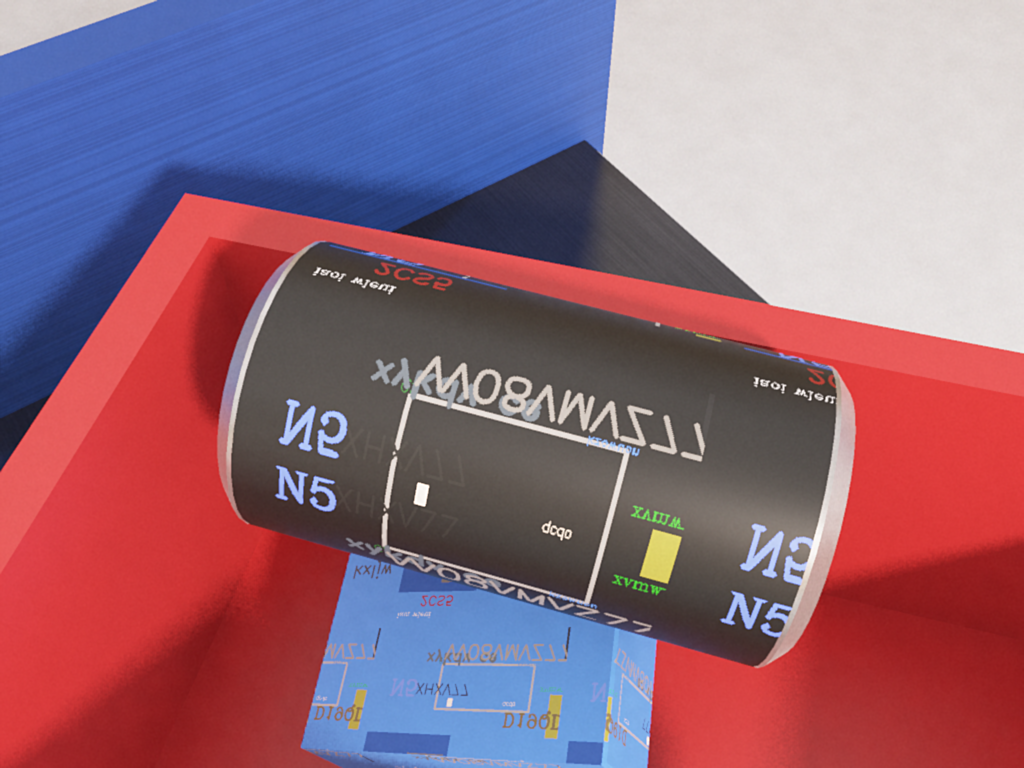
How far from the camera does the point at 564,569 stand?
192 mm

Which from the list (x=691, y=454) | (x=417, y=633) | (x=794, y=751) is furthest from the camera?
(x=794, y=751)

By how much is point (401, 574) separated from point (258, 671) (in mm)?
79

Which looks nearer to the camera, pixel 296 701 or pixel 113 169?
pixel 296 701

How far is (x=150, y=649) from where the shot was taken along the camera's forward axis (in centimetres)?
27.4

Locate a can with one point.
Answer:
(539, 449)

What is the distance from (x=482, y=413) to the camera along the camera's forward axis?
18.8 cm

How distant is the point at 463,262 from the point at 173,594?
12.7 centimetres

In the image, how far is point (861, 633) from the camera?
0.316 m

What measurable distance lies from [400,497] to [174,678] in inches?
5.65

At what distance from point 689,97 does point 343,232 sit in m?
1.584

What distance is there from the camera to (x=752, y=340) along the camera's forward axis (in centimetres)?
23.7

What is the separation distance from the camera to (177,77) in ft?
1.043

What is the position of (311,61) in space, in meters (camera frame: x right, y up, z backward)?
(-0.070, 0.112, -0.344)

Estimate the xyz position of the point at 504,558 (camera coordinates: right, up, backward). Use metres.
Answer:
(-0.001, -0.034, -0.194)

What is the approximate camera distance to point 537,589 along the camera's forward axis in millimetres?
199

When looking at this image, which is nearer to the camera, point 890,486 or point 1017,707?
point 890,486

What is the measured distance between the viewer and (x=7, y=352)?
35.2cm
